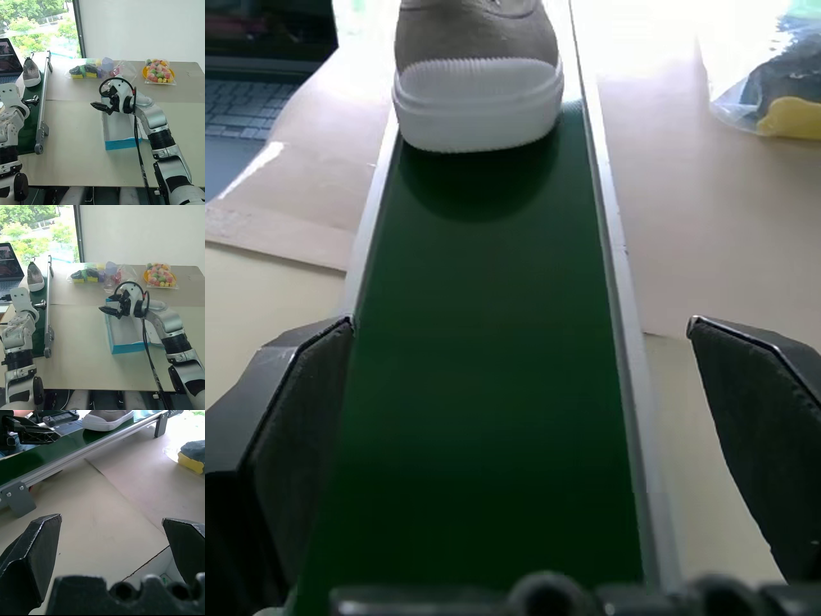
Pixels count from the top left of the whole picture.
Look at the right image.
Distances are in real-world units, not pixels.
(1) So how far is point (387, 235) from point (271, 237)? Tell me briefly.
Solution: Around 111mm.
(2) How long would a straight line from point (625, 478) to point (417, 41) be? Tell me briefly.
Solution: Approximately 173mm.
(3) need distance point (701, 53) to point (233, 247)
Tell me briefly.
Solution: They're about 336mm apart.
